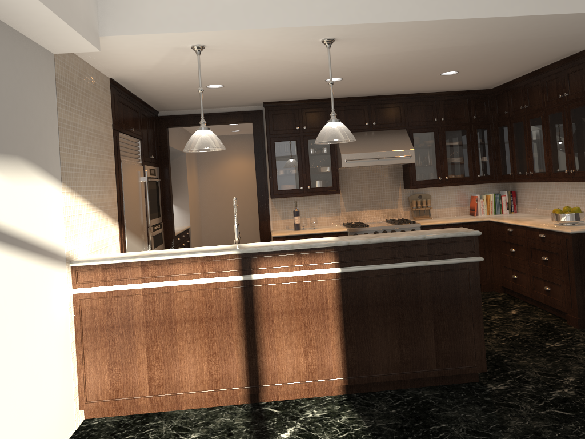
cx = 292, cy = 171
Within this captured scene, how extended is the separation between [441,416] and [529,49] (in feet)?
10.7

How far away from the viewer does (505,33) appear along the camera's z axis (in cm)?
401

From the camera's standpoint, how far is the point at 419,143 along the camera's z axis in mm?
6654

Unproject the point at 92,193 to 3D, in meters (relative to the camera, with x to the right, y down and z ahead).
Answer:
(-1.56, 0.17, 3.95)

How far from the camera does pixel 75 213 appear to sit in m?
3.56

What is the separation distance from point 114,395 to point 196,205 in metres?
6.31

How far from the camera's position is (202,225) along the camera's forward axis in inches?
403

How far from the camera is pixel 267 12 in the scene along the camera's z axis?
3463 millimetres

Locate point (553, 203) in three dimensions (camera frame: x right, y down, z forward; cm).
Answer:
(311, 38, 601)

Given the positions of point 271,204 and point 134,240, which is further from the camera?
point 271,204

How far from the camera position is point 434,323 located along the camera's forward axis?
11.7 ft

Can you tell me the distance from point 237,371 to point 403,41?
2.78 m

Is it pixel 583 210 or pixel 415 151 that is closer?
pixel 583 210

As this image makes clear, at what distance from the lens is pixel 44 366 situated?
2927 millimetres

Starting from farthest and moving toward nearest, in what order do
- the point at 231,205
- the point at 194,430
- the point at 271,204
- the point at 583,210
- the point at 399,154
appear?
the point at 231,205 > the point at 271,204 > the point at 399,154 > the point at 583,210 > the point at 194,430

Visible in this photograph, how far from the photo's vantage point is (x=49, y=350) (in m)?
3.00

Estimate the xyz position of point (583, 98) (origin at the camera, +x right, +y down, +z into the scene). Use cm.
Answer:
(280, -71, 487)

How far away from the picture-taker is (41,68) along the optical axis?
10.4 ft

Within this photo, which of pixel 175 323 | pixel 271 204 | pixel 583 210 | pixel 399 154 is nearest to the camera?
pixel 175 323

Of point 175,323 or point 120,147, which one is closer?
point 175,323

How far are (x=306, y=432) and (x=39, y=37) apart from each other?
287 centimetres

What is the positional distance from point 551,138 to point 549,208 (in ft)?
3.55

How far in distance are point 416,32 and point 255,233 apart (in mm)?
7102
